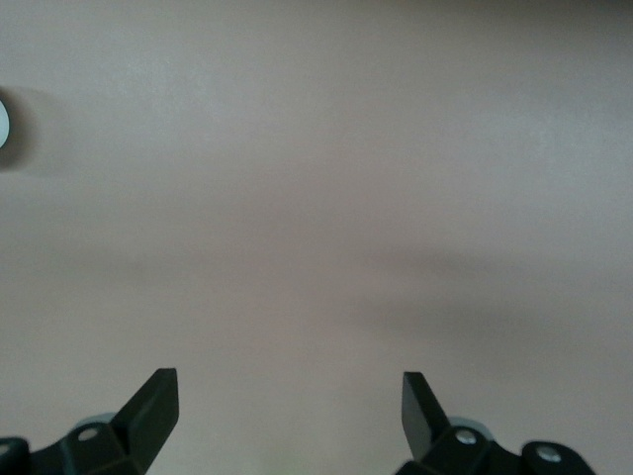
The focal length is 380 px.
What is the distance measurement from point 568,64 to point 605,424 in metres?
0.574

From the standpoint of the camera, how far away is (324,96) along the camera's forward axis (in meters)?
0.530

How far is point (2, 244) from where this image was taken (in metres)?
0.572

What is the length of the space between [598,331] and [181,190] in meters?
0.680

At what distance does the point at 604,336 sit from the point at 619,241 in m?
0.154

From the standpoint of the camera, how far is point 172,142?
54.3 centimetres

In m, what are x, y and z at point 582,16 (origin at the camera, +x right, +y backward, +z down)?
(0.354, -0.511, -0.300)

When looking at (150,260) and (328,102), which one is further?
(150,260)

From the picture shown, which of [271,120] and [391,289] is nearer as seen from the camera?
[271,120]

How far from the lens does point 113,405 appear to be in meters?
0.626

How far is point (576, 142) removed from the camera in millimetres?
543

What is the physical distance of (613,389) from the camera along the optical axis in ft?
2.032

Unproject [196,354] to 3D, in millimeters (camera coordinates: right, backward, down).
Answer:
(-196, -608, 184)

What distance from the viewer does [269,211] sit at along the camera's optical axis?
22.13 inches

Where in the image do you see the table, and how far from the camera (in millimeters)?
(289, 389), 620 millimeters

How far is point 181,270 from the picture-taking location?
581 millimetres

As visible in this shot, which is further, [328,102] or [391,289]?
[391,289]

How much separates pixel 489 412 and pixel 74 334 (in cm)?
68.2
